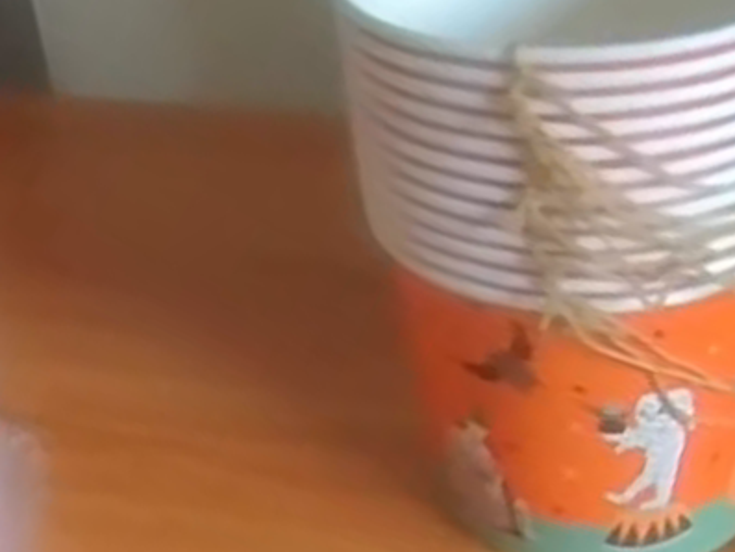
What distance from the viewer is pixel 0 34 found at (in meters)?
1.145

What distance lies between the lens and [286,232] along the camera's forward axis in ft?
2.671

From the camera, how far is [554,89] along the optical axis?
1.300 feet

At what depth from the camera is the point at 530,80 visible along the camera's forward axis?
0.396 metres

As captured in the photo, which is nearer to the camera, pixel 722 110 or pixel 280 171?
pixel 722 110

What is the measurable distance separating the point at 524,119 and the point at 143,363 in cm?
33.0

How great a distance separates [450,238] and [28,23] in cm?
79.8

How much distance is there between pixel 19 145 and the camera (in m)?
0.848

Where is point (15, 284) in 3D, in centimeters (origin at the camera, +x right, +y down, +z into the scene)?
(-18.5, 0.4, 73.8)

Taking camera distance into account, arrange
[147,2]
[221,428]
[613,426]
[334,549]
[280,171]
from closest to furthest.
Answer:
[613,426], [334,549], [221,428], [280,171], [147,2]

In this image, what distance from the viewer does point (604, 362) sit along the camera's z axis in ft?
1.496

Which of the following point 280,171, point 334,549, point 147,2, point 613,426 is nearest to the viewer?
point 613,426

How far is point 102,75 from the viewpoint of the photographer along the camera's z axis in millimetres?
1193

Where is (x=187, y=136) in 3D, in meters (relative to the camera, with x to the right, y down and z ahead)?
(-0.114, -0.089, 0.891)

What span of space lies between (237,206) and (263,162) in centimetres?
5.4

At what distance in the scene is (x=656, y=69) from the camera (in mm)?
395

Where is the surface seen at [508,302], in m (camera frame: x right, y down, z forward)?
(0.044, 0.008, 0.439)

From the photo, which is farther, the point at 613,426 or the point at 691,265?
the point at 613,426

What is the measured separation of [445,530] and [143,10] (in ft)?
2.401

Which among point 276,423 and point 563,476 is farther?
point 276,423

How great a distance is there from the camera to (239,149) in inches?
34.90

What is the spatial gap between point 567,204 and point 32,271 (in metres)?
0.413

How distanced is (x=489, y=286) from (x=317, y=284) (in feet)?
1.091
